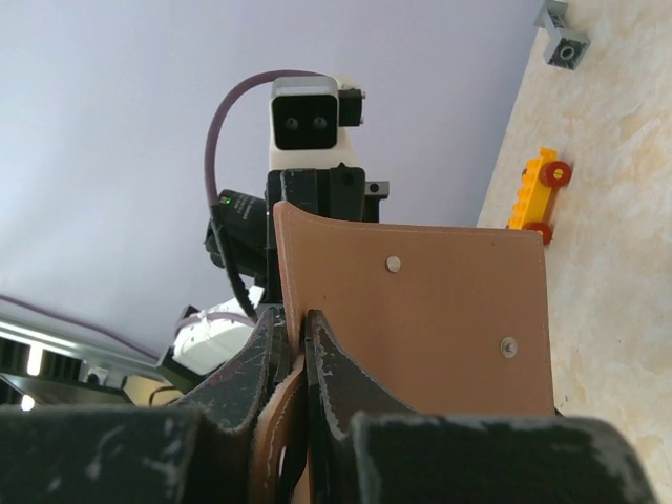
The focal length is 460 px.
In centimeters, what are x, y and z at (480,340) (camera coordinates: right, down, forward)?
(5.5, 3.4, 17.7)

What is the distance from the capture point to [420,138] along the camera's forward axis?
2.500 feet

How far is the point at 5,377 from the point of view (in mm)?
660

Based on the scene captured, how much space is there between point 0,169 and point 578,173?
3.007ft

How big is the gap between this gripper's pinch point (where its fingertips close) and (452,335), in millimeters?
63

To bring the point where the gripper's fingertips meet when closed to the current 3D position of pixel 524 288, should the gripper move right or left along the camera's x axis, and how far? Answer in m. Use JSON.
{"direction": "right", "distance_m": 0.088}

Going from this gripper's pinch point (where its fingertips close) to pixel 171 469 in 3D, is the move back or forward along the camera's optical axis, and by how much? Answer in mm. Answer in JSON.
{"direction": "back", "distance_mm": 118}

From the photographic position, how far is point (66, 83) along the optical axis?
75.9 centimetres

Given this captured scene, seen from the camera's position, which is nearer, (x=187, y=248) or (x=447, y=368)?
(x=447, y=368)

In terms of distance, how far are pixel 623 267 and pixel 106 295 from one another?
803 mm

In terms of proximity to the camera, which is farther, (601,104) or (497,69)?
(497,69)

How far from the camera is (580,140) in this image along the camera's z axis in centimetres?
47.0

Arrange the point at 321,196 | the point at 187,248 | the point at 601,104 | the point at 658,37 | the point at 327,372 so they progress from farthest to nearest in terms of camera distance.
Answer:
1. the point at 187,248
2. the point at 601,104
3. the point at 658,37
4. the point at 321,196
5. the point at 327,372

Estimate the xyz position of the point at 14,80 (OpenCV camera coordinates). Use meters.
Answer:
(-0.566, -0.302, 0.761)

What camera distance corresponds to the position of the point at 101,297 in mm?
825

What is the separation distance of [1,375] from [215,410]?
787 mm

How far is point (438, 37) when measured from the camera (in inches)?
28.92

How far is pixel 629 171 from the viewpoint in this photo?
0.377m

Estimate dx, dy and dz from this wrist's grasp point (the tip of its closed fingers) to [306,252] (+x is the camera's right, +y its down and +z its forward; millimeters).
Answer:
(3, -21, -3)

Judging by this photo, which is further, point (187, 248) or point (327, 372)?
point (187, 248)

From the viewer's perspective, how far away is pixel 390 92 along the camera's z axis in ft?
2.464

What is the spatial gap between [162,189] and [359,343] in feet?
2.359

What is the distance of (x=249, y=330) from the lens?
0.460 meters

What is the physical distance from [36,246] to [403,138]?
697mm

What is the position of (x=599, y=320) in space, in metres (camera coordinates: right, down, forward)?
(0.205, 0.054, 0.364)

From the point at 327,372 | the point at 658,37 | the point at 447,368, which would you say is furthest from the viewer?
the point at 658,37

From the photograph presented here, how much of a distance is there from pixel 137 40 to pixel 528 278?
0.784 metres
